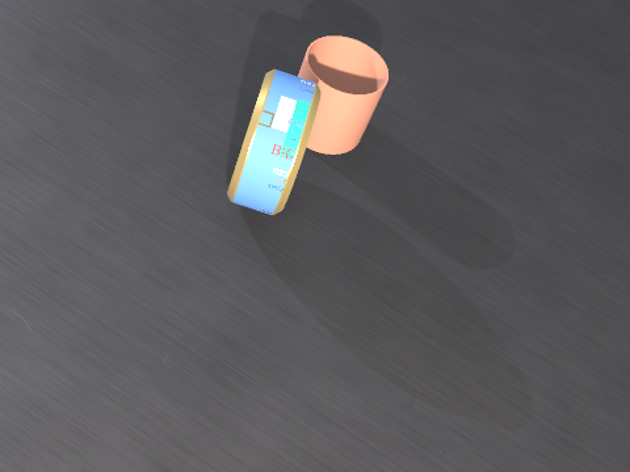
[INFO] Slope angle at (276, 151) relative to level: 51°
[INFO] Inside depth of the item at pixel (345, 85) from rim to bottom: 4.8 centimeters
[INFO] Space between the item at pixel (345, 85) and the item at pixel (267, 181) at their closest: 1.0 centimeters
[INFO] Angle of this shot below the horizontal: 48°
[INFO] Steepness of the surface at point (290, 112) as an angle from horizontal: 18°
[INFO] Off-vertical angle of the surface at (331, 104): 0°
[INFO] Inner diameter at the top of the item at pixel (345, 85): 5.4 centimeters
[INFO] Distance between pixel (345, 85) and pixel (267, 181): 15.2 centimeters
